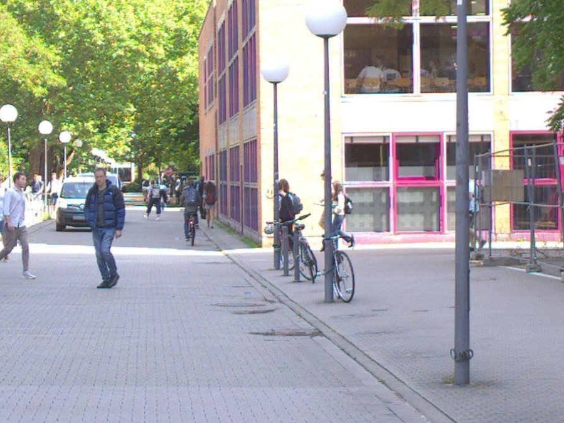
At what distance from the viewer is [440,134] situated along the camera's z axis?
53278mm

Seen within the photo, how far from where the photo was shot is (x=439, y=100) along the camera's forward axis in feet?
174

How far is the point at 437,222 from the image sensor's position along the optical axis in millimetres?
53517

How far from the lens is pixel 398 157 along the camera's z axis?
63.3 meters

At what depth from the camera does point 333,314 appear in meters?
25.4

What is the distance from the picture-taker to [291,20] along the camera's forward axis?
5294 centimetres

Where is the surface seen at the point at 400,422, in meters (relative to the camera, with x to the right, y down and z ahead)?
(0.77, 1.36, 14.06)

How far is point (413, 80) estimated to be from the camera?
55.0 meters

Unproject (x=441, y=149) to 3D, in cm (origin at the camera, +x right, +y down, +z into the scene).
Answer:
(465, -182, 6319)

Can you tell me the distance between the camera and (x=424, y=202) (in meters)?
53.5

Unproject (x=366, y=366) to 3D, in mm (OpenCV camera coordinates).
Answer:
(714, 1312, 18371)

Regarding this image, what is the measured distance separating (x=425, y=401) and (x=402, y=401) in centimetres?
16

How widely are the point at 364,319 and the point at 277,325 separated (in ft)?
3.33

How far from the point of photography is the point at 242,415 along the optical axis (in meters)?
14.3

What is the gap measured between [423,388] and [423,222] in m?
37.4
